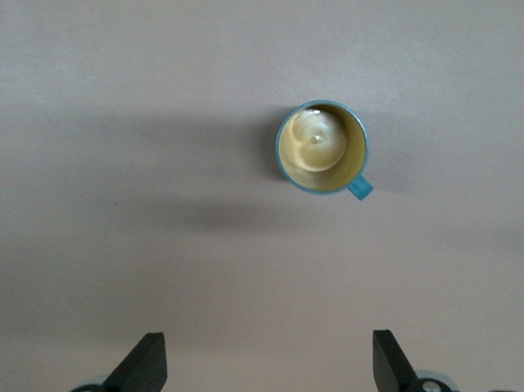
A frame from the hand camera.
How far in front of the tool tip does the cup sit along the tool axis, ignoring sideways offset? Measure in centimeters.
25.0 cm.
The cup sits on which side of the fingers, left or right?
Right.
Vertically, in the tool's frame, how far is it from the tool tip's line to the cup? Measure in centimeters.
Up by 10.6 cm.
